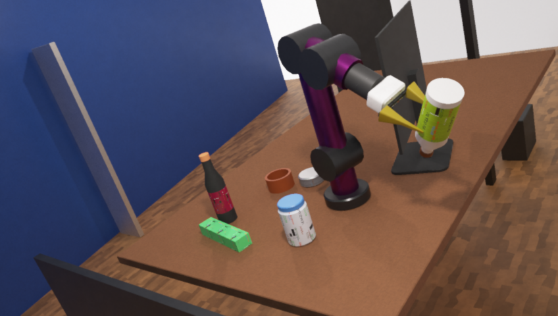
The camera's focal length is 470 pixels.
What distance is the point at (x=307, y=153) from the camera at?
About 1.80 meters

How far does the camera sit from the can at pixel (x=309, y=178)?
About 1.50 meters

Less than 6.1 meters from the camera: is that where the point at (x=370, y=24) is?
Yes

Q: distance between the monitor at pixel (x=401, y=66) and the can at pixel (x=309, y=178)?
About 0.45 meters

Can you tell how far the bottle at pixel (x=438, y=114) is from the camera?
About 0.92 meters

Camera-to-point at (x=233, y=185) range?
About 1.71 meters

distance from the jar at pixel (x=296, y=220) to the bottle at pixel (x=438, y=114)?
About 0.45 meters

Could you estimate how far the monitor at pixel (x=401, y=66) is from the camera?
About 1.31 meters

